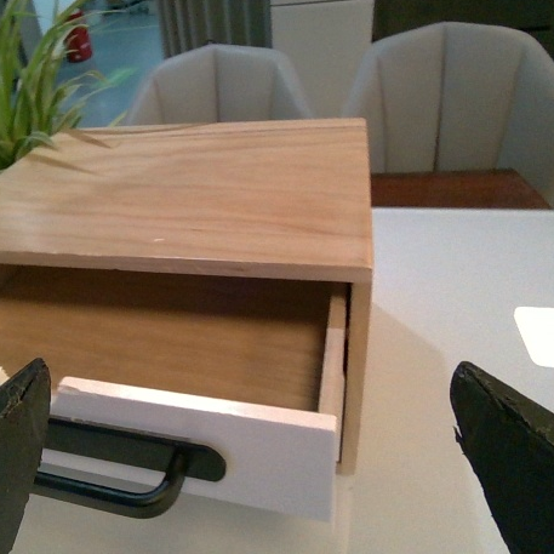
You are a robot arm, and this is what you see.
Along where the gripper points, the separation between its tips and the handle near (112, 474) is nine centimetres.
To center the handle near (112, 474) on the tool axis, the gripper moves six centimetres to the left and sixteen centimetres down.
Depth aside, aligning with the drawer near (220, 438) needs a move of zero centimetres to the left and twelve centimetres down.
